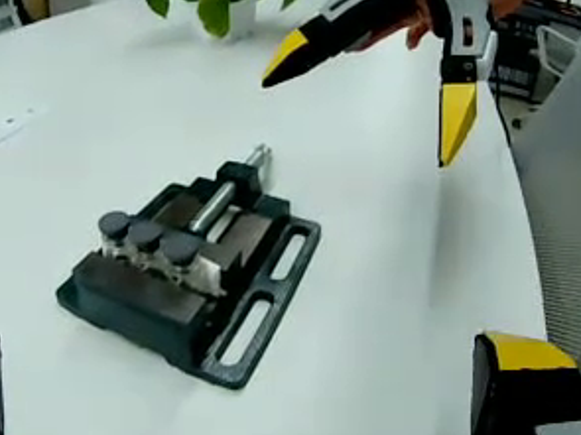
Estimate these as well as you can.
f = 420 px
Along the camera's viewing axis, the point at x=127, y=337 is 9 inches out.
The point at x=558, y=28 lies at a distance from the point at x=223, y=321 of about 119 inches.
The estimated depth of the point at x=69, y=380 from the camera is 8 inches.
The distance between the lens and the point at x=142, y=50 is 28 inches.
The point at x=95, y=286 sits 8 inches from the camera.
